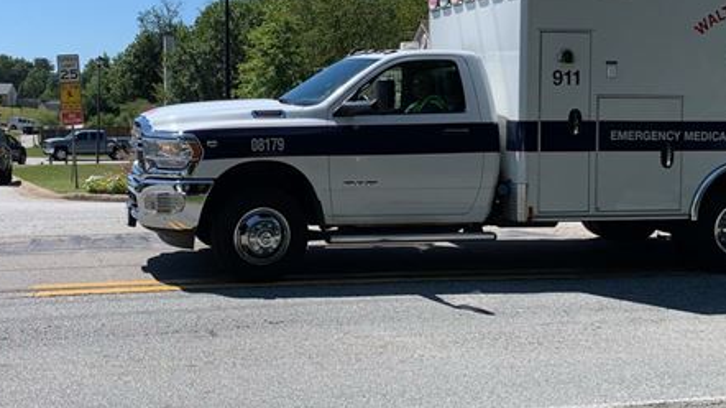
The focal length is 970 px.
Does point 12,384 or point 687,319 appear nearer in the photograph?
point 12,384

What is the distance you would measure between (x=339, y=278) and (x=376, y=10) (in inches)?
1935

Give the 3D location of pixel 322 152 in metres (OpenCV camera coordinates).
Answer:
(-0.38, -0.49, 9.04)

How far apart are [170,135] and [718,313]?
502cm

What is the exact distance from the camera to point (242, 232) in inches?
353

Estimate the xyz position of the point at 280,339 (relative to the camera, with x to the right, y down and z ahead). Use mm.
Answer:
(-610, 986, 7120)

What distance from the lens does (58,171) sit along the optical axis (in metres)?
32.3

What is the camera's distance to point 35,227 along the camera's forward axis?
1364 centimetres

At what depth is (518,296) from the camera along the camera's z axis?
876 centimetres

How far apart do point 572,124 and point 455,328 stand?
2782 millimetres

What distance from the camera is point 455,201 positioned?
30.9ft

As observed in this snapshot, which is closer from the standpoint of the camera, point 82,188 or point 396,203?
point 396,203

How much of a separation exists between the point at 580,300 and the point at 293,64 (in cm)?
5056

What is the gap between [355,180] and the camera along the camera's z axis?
917 cm

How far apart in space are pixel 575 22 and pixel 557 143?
1170mm

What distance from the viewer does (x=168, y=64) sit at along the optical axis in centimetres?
7629

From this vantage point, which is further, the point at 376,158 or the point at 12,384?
the point at 376,158

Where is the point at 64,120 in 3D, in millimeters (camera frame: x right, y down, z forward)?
(-7119, -1977, 22693)

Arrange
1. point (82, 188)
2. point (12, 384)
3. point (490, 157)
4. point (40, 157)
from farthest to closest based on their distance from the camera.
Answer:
point (40, 157) → point (82, 188) → point (490, 157) → point (12, 384)

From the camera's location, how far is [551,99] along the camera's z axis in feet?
30.3

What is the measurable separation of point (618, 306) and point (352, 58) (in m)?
3.62

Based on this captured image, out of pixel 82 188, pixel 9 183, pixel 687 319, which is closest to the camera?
pixel 687 319

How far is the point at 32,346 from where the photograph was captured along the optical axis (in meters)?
6.83
